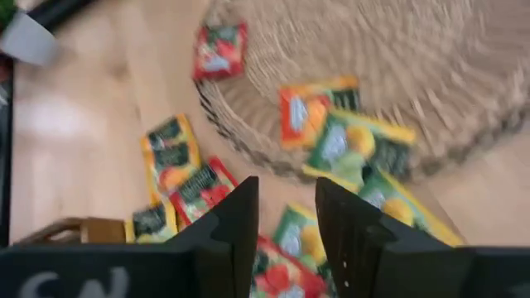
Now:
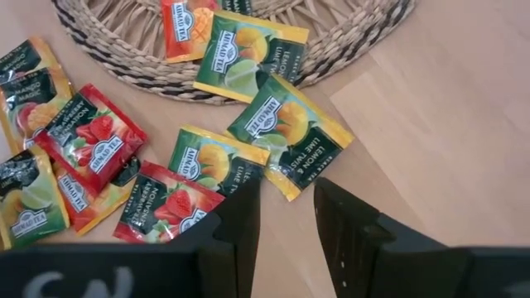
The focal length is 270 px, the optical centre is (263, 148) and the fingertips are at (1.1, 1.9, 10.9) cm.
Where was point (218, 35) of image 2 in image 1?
[329, 130]
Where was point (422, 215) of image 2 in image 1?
out of view
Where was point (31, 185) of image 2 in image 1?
[158, 231]
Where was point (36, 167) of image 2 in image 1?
[164, 218]
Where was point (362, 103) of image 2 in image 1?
[473, 207]
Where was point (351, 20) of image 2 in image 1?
[460, 123]
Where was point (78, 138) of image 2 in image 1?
[201, 201]
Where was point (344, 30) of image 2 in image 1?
[453, 132]
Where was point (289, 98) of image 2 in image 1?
[394, 194]
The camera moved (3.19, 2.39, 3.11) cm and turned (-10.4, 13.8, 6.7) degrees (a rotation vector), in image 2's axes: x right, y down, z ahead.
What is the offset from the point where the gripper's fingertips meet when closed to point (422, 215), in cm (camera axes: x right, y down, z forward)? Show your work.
In image 1: out of view, so can't triangulate
Depth by eye ≈ 19.0 cm
Right of the camera = (x − centre x) × depth / focal length = (422 − 263) × 19.0 / 270 = 11.2 cm
Down from the camera = (y − centre y) × depth / focal length = (215 − 148) × 19.0 / 270 = 4.7 cm
Offset = (right, down, depth) − fingertips = (11.2, 4.7, 19.0) − (1.1, 1.9, 10.9) = (10.1, 2.8, 8.1) cm
Between the fingers? no
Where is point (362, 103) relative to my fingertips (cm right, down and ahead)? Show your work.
In image 1: (473, 207)
Lens distortion: small
Corrected for the turn = (473, 207) rotated by (10.4, -13.8, -6.7) degrees = (383, 135)
Disparity in y = 135 − 103 = 32 px
Pixels from centre = 135 − 148 = -13 px
Depth = (focal length × move down − pixels from centre × move ahead) / disparity = (270 × 2.39 − (-13) × 3.11) / 32 = (645.3 − (-40.43)) / 32 = 685.73 / 32 = 21.4 cm
Right of the camera = (x − centre x) × depth / focal length = (362 − 263) × 21.4 / 270 = 7.8 cm
Down from the camera = (y − centre y) × depth / focal length = (103 − 148) × 21.4 / 270 = -3.6 cm
Offset = (right, down, depth) − fingertips = (7.8, -3.6, 21.4) − (1.1, 1.9, 10.9) = (6.7, -5.5, 10.5) cm
Between the fingers? no
